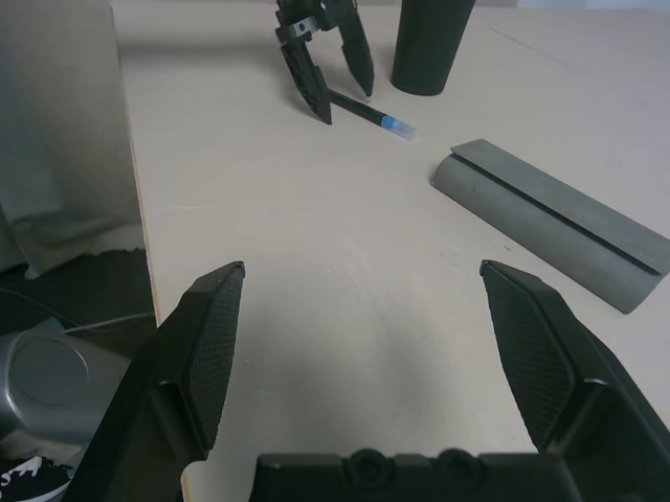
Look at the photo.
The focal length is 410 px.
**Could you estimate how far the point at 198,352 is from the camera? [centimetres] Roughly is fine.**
Estimated at 9 centimetres.

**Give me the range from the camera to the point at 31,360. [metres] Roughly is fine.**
It's 0.32 metres away.

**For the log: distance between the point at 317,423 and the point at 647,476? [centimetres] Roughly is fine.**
About 14 centimetres, straight-line.

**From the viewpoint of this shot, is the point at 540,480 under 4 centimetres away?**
No

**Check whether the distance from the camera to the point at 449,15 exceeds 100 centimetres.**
No

